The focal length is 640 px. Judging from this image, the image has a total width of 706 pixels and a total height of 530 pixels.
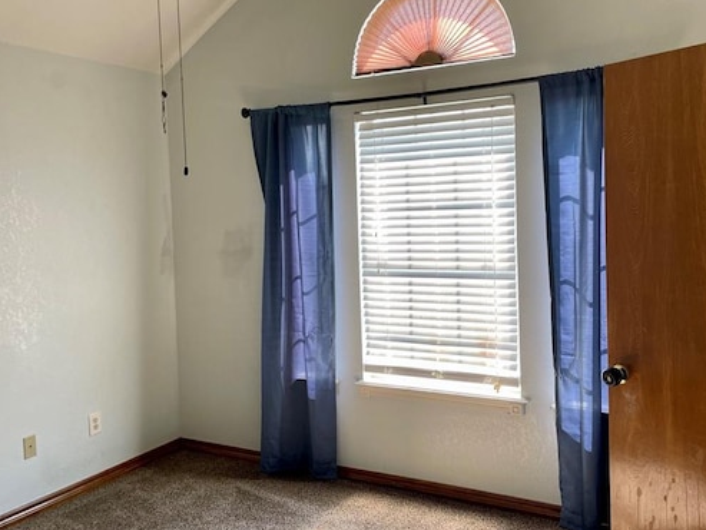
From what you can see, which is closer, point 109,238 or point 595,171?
point 595,171

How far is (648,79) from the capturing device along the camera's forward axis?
1954mm

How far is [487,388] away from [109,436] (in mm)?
2000

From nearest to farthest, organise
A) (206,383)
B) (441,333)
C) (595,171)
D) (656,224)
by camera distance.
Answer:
(656,224)
(595,171)
(441,333)
(206,383)

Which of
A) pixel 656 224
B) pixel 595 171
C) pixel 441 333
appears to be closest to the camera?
pixel 656 224

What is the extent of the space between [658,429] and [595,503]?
78cm

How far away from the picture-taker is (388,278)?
317cm

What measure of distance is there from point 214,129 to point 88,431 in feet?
5.68

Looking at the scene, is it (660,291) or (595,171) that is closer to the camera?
(660,291)

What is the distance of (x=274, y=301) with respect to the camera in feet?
10.9

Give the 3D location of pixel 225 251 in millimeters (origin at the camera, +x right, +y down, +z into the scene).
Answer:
(-718, -78, 3596)

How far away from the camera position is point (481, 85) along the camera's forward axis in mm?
2832

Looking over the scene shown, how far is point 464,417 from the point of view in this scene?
301 cm

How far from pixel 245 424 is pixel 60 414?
97cm

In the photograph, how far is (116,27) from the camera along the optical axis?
10.4 feet

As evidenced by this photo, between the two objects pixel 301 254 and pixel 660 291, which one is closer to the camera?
pixel 660 291

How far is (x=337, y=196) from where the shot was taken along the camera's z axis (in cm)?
323

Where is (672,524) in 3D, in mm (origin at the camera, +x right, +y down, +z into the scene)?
(991, 805, 2011)

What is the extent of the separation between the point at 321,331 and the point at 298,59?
4.63 feet

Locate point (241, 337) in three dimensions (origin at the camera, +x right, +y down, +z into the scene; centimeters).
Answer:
(-63, 40, 360)

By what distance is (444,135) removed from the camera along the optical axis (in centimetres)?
295

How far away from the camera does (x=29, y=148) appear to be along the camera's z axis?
9.79ft

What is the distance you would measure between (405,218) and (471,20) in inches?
37.9
